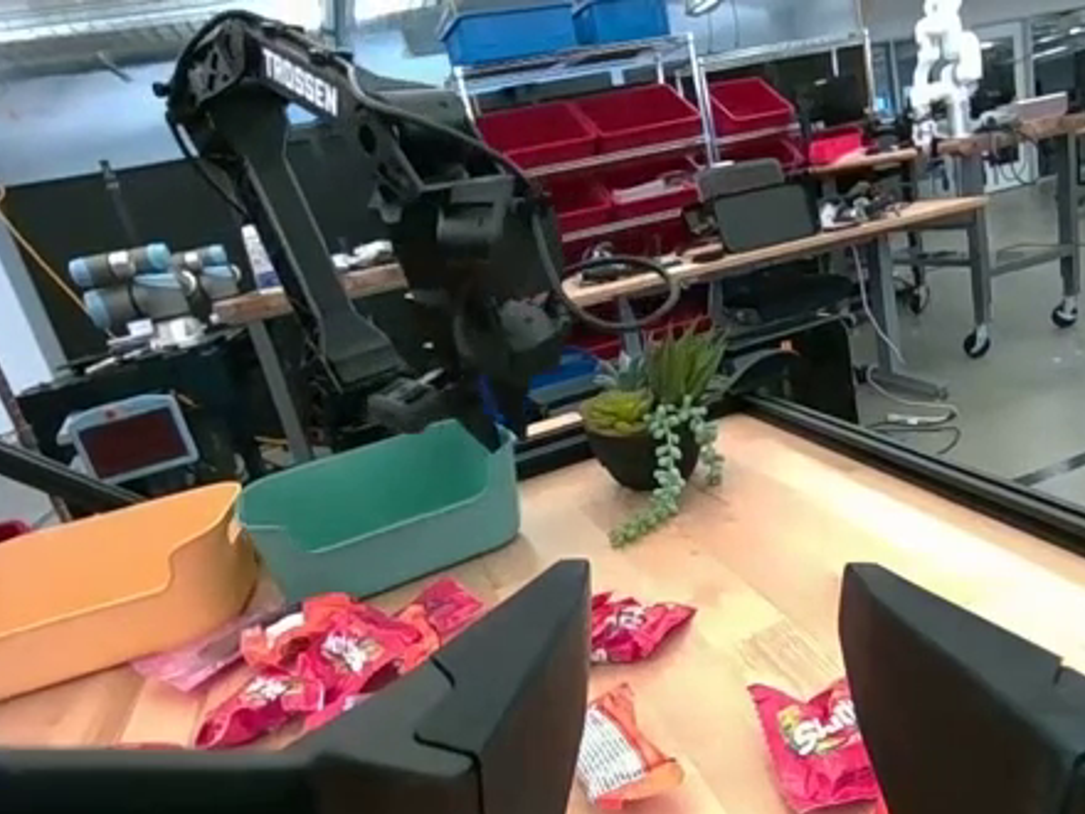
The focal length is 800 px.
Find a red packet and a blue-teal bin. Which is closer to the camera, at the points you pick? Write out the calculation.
Red packet: at (807, 728), depth ≈ 33.5 cm
Blue-teal bin: at (321, 509), depth ≈ 68.8 cm
Compare the depths: 33.5 < 68.8
Closer to the camera: red packet
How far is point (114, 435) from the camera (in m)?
2.512
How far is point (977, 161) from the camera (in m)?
3.529
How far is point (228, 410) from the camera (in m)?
2.743
